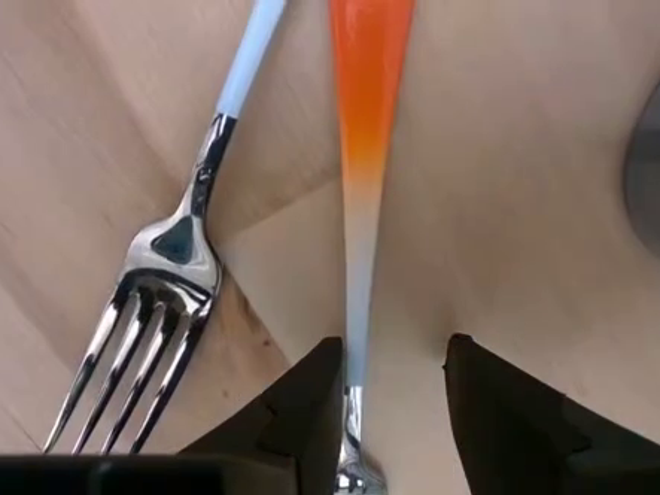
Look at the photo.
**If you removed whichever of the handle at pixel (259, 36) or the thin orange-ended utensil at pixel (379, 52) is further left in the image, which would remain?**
the thin orange-ended utensil

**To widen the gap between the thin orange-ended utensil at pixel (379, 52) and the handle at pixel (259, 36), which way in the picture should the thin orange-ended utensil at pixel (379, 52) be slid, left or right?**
right

